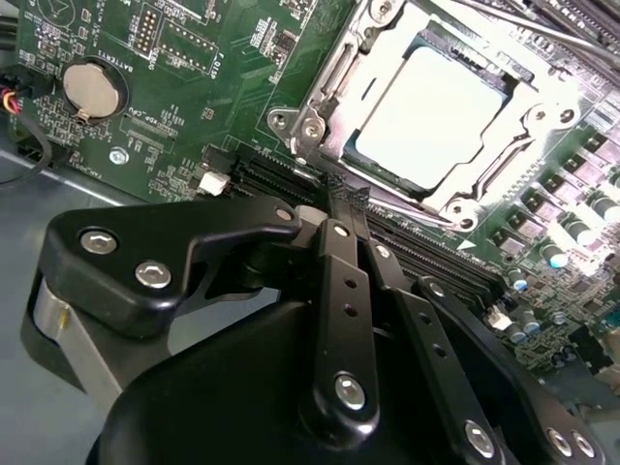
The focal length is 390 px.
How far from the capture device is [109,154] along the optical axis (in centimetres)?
16.0

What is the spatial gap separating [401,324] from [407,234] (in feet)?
0.290

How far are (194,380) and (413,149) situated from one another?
0.381 ft

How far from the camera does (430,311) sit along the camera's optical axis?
3.84 inches

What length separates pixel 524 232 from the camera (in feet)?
0.544

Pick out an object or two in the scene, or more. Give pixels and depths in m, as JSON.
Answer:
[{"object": "cpu", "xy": [428, 118], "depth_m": 0.139}]

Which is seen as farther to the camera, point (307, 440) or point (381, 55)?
point (381, 55)

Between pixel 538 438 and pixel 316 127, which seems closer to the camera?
pixel 538 438

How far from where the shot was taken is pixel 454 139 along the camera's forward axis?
0.471ft

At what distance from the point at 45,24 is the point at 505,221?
7.75 inches

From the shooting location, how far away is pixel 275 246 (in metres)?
0.107

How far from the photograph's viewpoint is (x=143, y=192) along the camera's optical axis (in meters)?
0.170

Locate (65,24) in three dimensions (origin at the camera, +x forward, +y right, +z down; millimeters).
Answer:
(134, -85, -72)

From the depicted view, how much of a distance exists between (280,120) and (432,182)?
0.065m

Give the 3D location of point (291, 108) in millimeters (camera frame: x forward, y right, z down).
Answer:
(147, -7, -46)

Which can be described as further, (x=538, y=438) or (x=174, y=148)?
(x=174, y=148)

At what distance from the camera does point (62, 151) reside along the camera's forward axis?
0.156 m

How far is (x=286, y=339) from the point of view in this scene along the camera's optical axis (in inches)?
3.04
